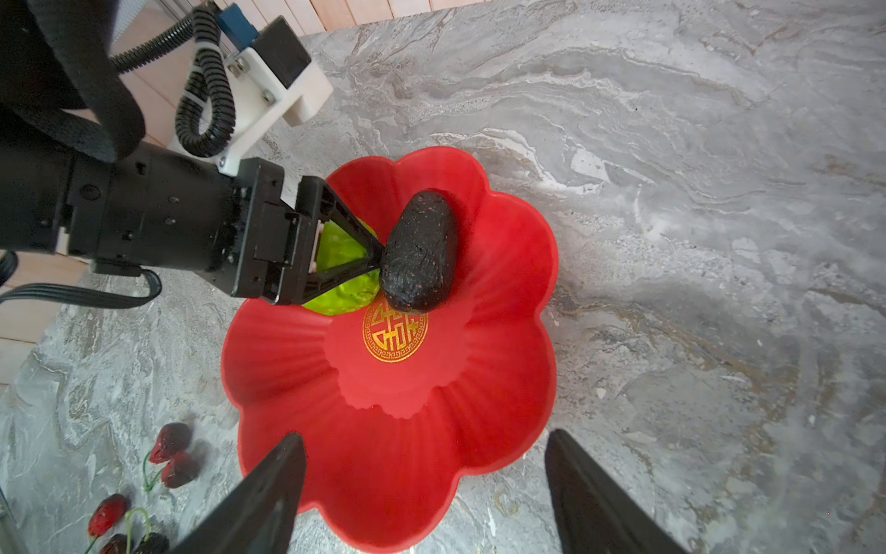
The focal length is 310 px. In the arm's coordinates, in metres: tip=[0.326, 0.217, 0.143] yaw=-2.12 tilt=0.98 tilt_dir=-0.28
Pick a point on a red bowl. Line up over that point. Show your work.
Red bowl: pixel (503, 336)
Going straight down, the gripper lands at: (479, 442)
Error right in the image ≈ 0.017 m
Error up in the image ≈ 0.057 m
Image right, in the arm's axes = (cos(yaw), sin(yaw)) = (cos(-2.12), sin(-2.12)) = (-0.522, -0.853)
Image up, in the arm's axes = (-sin(yaw), cos(yaw)) = (0.853, -0.522)
Move = error right × image right + error up × image up = 0.017 × (-0.522, -0.853) + 0.057 × (0.853, -0.522) = (0.040, -0.044) m
Goal = tip + move = (0.326, 0.217) + (0.040, -0.044) = (0.366, 0.173) m
Distance to move = √(0.040² + (-0.044)²) = 0.059 m
Already lined up (within 0.02 m)? 0.059 ≥ 0.02, so no
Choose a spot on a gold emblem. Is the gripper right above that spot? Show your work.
Gold emblem: pixel (395, 330)
Going straight down, the gripper lands at: (479, 442)
Error right in the image ≈ -0.071 m
Error up in the image ≈ 0.075 m
Image right, in the arm's axes = (cos(yaw), sin(yaw)) = (cos(-2.12), sin(-2.12)) = (-0.522, -0.853)
Image up, in the arm's axes = (-sin(yaw), cos(yaw)) = (0.853, -0.522)
Move = error right × image right + error up × image up = -0.071 × (-0.522, -0.853) + 0.075 × (0.853, -0.522) = (0.101, 0.021) m
Goal = tip + move = (0.326, 0.217) + (0.101, 0.021) = (0.427, 0.238) m
Distance to move = √(0.101² + 0.021²) = 0.103 m
Lined up (within 0.02 m)? 0.103 ≥ 0.02, so no
